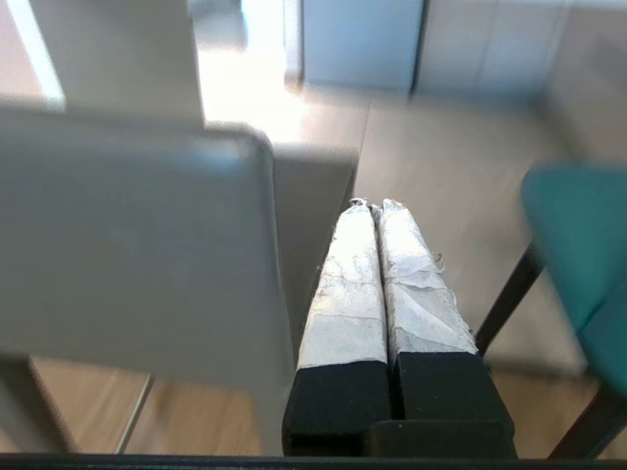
How far is the point at 520,282 to the point at 360,87, in centimeters? Answer in a sentence. That's roughly 192.1 centimetres.
Distance from the point at 553,200 to the point at 608,177, in centimeters? Tell me briefly. Estimated: 9.7 centimetres.
From the camera, how far is the point at 456,266, in centimeters? Tell me briefly. Maybe 129.7 centimetres.
depth of the point at 611,192
Give it in centimeters. Tell me briefly. Estimated at 50.1 centimetres.
Is it the point at 553,200 or the point at 520,282 that's closer to the camera? Tell me briefly. The point at 553,200, it seems.
